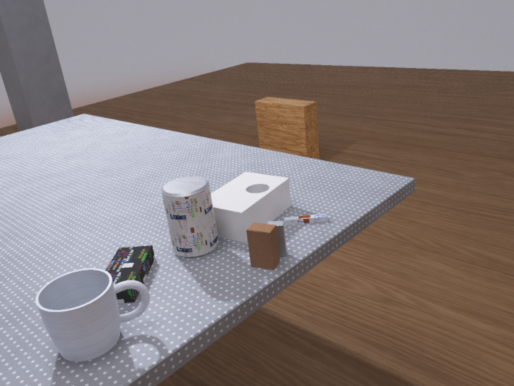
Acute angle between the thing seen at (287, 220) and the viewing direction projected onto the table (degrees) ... 87
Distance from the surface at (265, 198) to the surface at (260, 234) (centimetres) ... 13.9
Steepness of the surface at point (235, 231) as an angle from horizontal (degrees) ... 90
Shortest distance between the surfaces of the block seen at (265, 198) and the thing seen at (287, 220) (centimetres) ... 2.2
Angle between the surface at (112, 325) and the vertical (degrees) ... 6
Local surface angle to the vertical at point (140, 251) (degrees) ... 90
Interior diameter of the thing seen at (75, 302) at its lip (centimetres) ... 8.0
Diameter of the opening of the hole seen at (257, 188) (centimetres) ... 4.2
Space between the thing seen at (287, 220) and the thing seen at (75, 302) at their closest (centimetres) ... 29.1
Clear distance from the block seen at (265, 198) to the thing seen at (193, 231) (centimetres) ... 0.6
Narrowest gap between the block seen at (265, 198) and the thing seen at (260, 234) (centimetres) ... 5.5
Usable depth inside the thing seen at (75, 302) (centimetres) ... 7.0
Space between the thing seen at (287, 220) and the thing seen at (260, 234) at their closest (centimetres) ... 11.0
